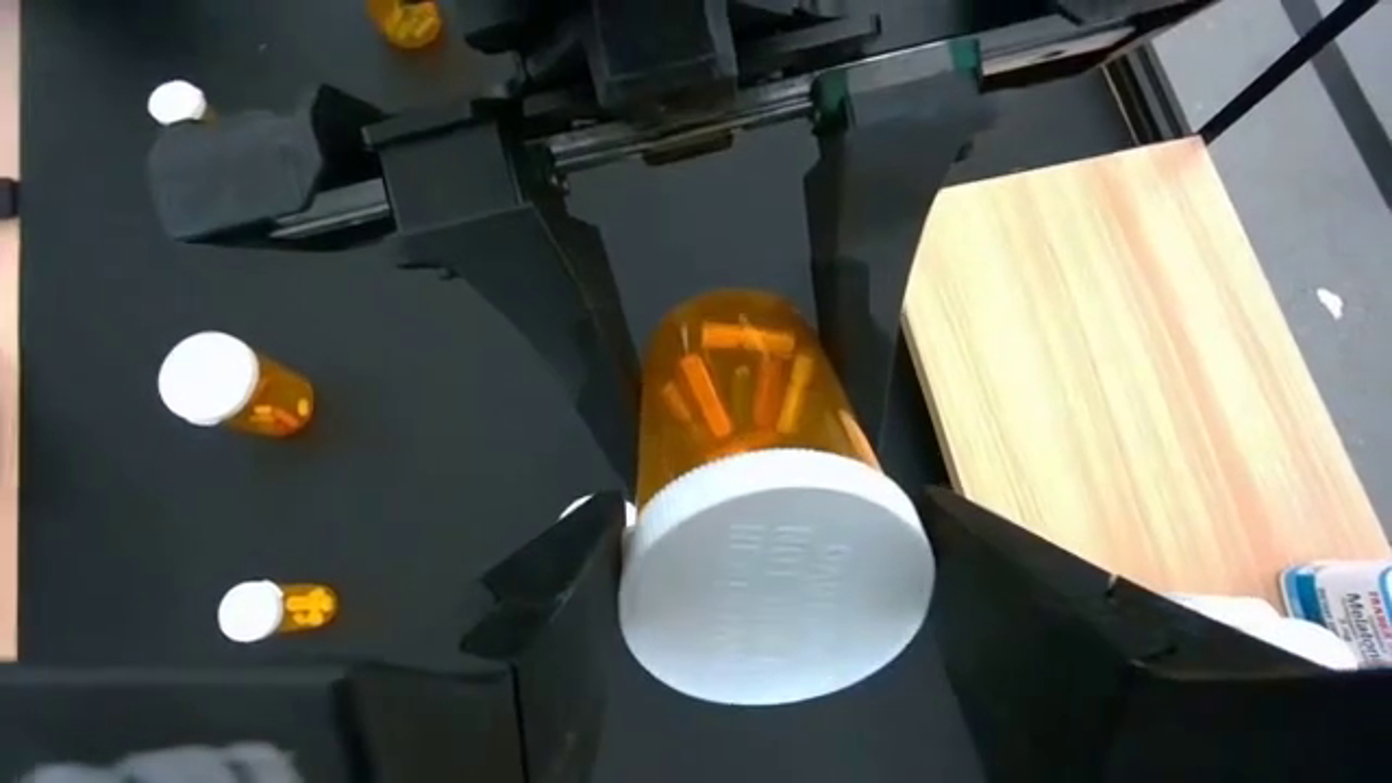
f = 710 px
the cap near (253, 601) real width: 28 millimetres.
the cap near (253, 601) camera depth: 323 millimetres.
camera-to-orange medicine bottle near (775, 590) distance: 95 millimetres.
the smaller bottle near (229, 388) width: 42 millimetres.
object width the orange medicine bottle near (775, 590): 42 millimetres.
